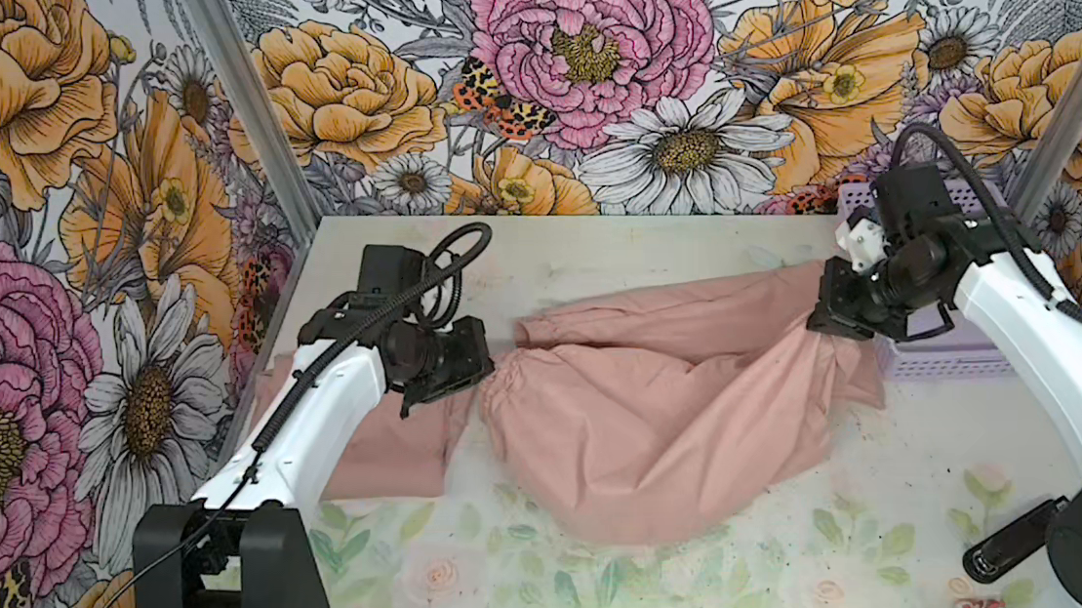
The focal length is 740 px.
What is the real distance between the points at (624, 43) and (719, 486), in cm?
60.7
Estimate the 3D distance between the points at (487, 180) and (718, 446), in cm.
62.5
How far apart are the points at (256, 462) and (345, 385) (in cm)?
9.3
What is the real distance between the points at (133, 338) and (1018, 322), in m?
0.902
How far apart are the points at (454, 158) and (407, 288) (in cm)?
51.9
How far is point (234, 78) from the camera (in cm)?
102.4
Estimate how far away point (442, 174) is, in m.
1.207
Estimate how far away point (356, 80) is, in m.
1.077
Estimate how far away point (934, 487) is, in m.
0.945
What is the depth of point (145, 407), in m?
0.862
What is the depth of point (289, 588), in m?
0.435
